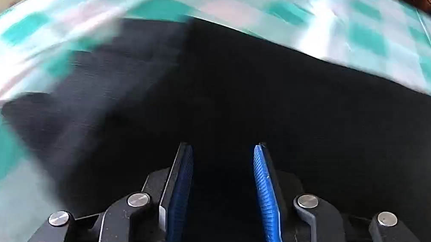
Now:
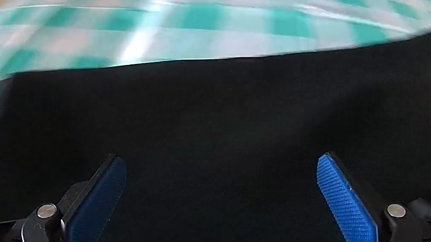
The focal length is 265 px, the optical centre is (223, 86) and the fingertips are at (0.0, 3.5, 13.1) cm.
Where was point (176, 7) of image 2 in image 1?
[339, 19]
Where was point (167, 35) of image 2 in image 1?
[342, 44]
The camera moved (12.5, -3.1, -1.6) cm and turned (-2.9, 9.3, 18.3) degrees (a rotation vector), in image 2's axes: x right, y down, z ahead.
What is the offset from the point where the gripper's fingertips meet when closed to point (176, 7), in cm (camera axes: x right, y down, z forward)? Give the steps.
In image 1: (339, 19)
Lens distortion: too large to triangulate
Depth ≈ 33.8 cm
Right of the camera ≈ -6.2 cm
Down from the camera ≈ -10.6 cm
Offset = (right, down, depth) − fingertips = (-6.2, -10.6, 33.8) − (0.0, 3.5, 13.1) = (-6.2, -14.1, 20.7) cm
Is that point where the fingertips would close? no
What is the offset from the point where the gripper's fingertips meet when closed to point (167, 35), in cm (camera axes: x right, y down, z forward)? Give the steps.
In image 1: (342, 44)
Lens distortion: too large to triangulate
Depth ≈ 29.3 cm
Right of the camera ≈ -6.3 cm
Down from the camera ≈ -5.8 cm
Offset = (right, down, depth) − fingertips = (-6.3, -5.8, 29.3) − (0.0, 3.5, 13.1) = (-6.3, -9.3, 16.2) cm
Is that point where the fingertips would close? no
